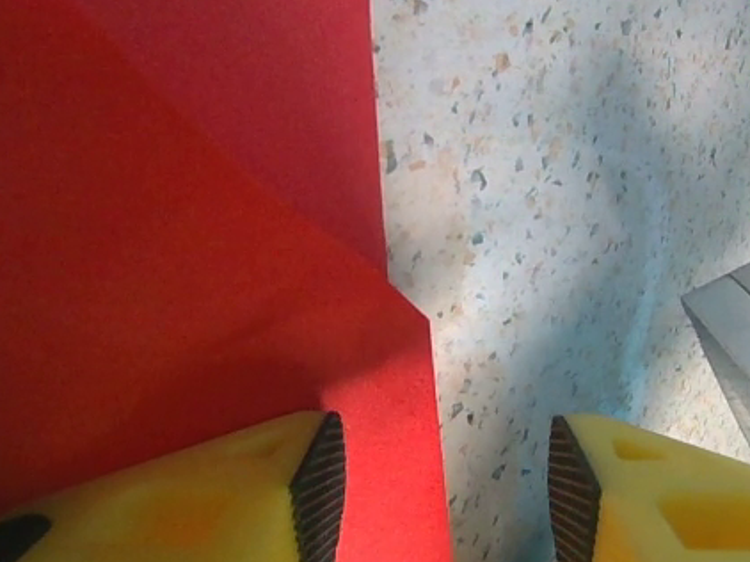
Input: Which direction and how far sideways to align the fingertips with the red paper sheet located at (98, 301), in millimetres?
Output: 34mm left
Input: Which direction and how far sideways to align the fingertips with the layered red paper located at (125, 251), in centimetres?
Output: 3.2cm left
